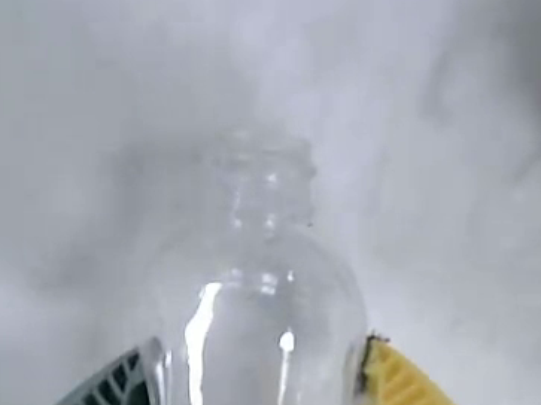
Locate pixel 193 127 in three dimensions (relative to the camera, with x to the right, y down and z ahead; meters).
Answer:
(-0.014, -0.014, 0.125)

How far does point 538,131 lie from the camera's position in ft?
0.423

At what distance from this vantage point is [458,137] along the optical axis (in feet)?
0.422

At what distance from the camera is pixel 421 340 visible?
141 millimetres

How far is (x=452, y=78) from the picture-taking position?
0.125 m

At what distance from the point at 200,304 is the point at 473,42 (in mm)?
66

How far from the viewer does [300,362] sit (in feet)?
0.394

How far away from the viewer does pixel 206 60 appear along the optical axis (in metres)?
0.122

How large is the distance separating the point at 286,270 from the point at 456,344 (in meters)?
0.047

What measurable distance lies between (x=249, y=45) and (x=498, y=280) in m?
0.068

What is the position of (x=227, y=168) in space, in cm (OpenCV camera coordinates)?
(-0.8, -0.6, 12.6)

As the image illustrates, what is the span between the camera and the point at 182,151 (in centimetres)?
12.7

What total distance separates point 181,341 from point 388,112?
0.056 meters

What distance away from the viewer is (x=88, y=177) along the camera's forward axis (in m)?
0.128

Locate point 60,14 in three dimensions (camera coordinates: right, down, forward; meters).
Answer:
(-0.036, -0.032, 0.118)

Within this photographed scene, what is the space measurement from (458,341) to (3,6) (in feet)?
0.355

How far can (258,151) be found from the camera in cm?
12.6
